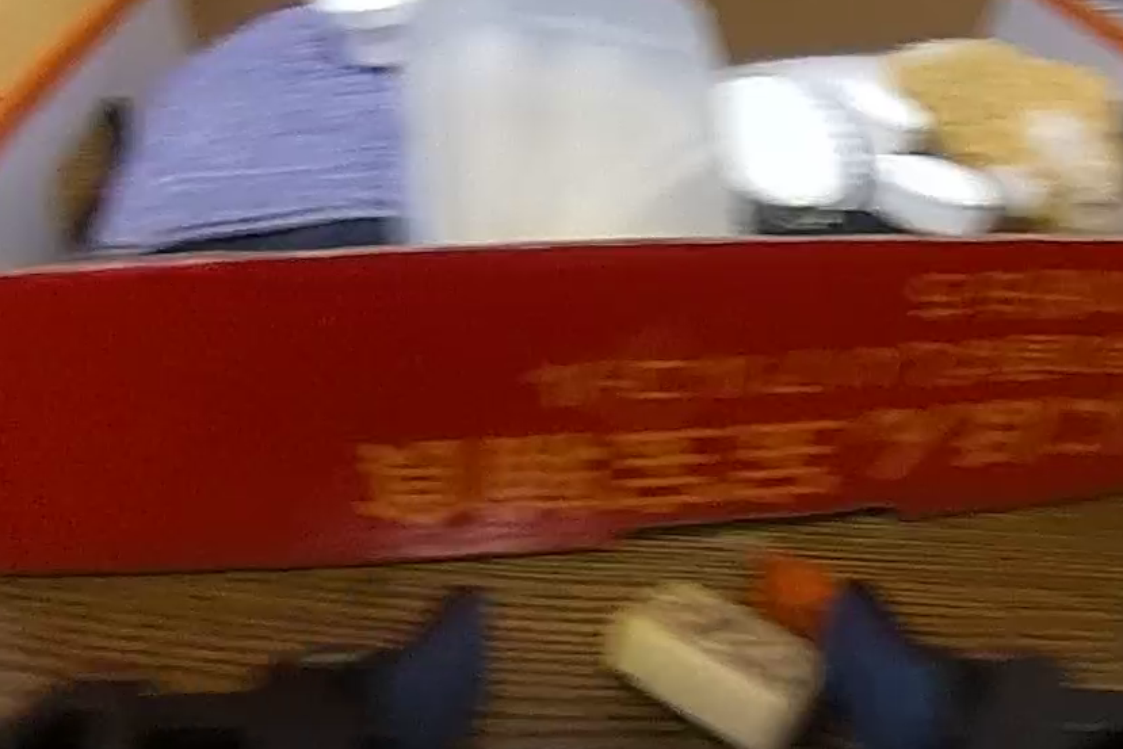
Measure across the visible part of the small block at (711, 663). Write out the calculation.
Physical span ≈ 2.1 cm
Endpoints: (680, 717), (746, 605)
Span in pixels = √((746 − 680)² + (717 − 605)²) = 130 px
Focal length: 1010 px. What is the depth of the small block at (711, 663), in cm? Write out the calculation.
Distance = focal length × physical span ÷ span in pixels = 1010 × 2.1 ÷ 130 = 16.3 cm
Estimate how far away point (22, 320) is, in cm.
13.1
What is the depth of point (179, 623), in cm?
16.6
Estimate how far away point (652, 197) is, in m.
0.189
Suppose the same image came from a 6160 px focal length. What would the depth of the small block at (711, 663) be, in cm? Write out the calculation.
Distance = focal length × physical span ÷ span in pixels = 6160 × 2.1 ÷ 130 = 99.5 cm
